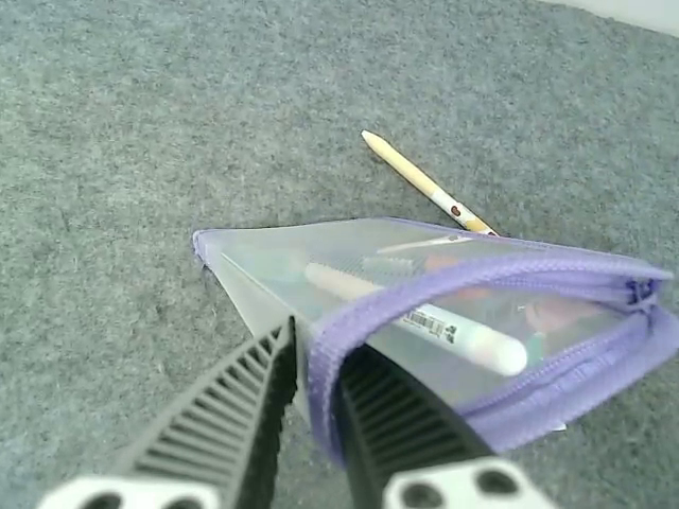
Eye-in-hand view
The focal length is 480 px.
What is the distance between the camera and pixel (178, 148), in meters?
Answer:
0.316
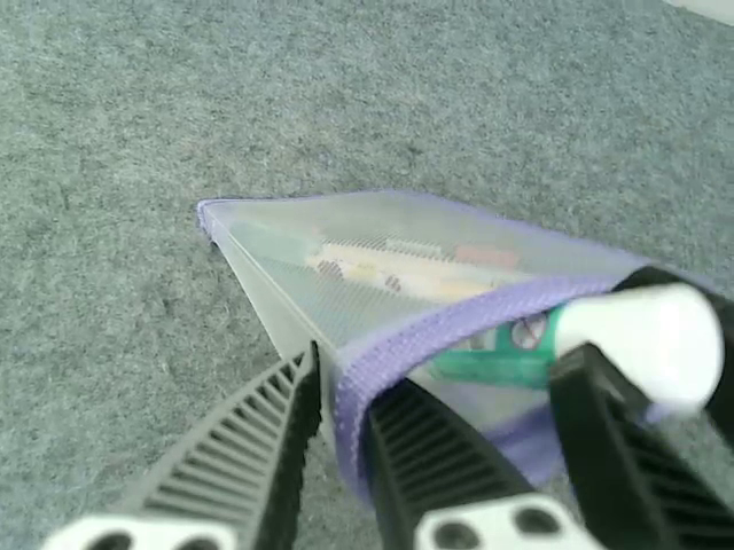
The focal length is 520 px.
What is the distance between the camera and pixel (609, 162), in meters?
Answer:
0.393
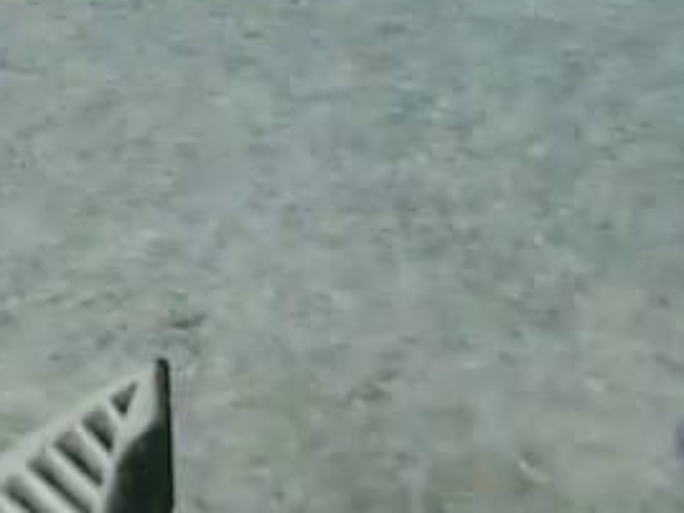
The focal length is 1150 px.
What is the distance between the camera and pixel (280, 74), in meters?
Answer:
0.447
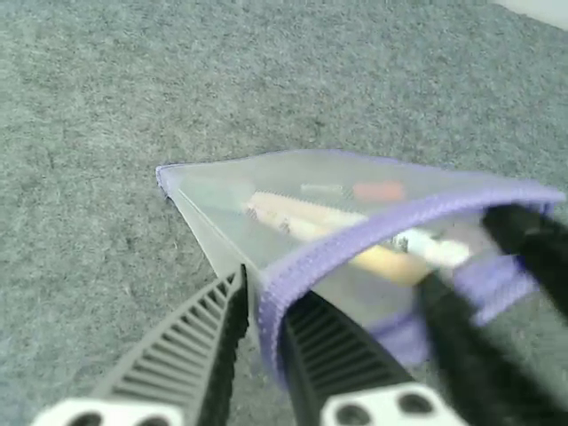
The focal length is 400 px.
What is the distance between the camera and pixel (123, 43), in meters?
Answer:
0.314
